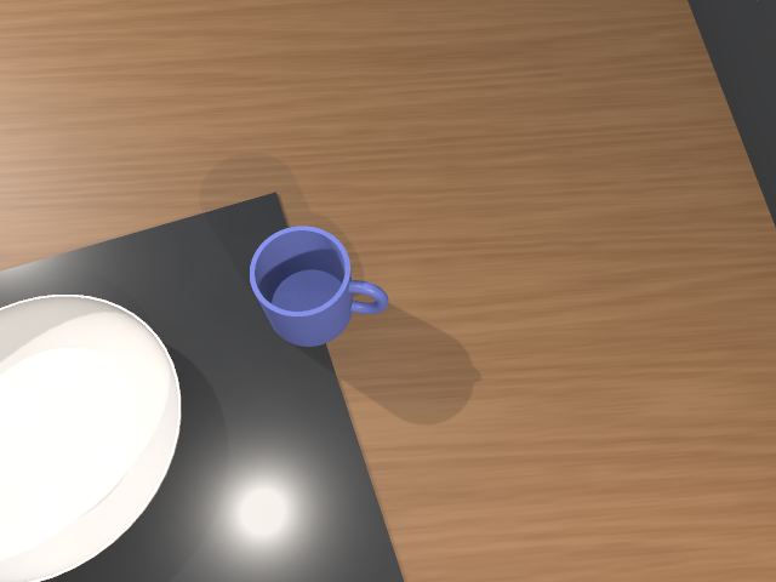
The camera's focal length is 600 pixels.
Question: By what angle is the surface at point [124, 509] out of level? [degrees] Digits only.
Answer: 29

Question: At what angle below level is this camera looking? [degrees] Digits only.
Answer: 66

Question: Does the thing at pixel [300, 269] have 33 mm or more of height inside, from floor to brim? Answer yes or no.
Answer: Yes.

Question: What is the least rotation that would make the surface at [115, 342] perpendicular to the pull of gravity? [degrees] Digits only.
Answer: 24

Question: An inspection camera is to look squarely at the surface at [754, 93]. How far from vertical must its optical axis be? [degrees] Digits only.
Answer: 90

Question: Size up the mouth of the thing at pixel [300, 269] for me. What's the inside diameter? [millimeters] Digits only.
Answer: 68

